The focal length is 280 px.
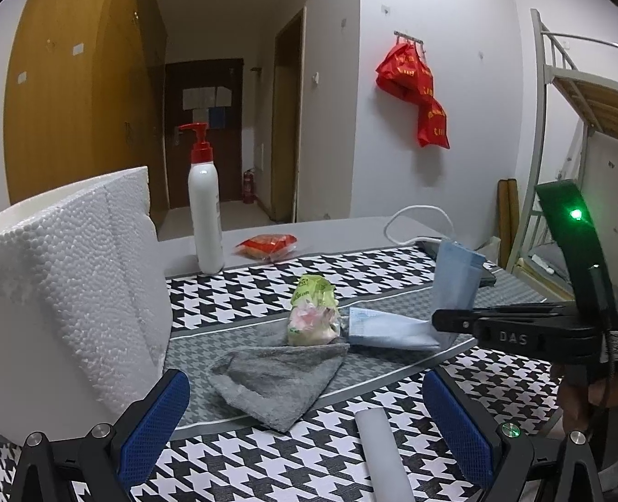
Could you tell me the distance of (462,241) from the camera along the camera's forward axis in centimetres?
189.4

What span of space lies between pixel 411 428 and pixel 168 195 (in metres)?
3.970

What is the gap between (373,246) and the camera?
474mm

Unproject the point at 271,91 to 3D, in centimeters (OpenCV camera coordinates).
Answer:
(-36.8, -166.0, 254.2)

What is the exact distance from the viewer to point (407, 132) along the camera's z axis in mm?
1390

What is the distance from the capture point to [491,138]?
1624 mm

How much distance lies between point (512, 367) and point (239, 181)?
3913 mm

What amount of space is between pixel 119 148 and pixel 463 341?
6.314 feet

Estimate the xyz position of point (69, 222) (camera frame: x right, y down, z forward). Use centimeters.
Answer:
(-10.2, -1.7, 8.8)

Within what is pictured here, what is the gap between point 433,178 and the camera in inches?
61.77

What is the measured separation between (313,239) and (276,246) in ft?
0.335

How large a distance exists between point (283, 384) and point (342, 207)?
1404 millimetres

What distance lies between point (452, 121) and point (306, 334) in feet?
5.817

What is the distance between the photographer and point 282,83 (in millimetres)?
2413

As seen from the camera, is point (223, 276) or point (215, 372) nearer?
point (215, 372)

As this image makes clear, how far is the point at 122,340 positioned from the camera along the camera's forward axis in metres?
0.129

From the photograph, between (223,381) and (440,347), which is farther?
(440,347)

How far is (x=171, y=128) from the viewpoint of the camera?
10.287 feet

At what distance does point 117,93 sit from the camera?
123.1cm

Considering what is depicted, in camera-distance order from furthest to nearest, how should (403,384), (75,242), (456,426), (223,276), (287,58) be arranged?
(287,58)
(223,276)
(403,384)
(75,242)
(456,426)

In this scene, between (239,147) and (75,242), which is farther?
(239,147)

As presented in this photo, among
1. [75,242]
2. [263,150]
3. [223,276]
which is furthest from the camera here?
[263,150]

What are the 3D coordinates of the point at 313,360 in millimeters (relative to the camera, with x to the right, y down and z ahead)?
(3, 83, 202)
